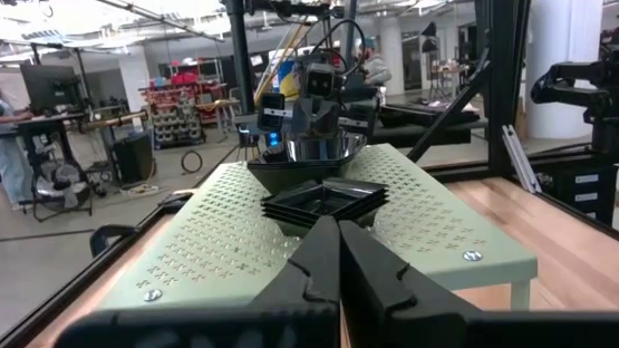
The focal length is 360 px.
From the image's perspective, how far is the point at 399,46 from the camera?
3.75 meters

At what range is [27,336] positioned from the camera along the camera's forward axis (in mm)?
351

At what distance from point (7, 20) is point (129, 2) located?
137.7 cm

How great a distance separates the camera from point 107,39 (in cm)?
421.2

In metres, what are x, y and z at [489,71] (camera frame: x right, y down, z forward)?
(0.346, -0.197, 0.691)

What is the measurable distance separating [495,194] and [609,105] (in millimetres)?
425

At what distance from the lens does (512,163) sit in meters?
0.63

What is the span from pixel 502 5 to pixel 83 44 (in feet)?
15.81

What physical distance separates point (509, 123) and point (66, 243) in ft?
8.39

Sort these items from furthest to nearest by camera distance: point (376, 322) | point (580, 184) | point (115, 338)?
point (580, 184) → point (376, 322) → point (115, 338)

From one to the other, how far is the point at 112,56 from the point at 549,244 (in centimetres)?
492.6

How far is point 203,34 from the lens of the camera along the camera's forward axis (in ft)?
13.94

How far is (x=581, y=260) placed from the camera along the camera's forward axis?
1.171 ft

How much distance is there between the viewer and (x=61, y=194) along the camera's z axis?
10.029ft

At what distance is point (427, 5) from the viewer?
381.7 centimetres

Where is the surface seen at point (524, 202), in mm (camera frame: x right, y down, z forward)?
(296, 39, 494)

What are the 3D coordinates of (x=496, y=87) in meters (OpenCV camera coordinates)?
(0.365, -0.168, 0.698)

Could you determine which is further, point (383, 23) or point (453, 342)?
point (383, 23)

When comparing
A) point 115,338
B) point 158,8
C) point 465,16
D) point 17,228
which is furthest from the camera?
point 158,8

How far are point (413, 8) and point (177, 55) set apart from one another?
9.059ft

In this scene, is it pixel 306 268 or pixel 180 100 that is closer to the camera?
pixel 306 268

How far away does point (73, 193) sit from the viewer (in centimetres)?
310.1

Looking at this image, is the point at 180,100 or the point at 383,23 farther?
the point at 180,100
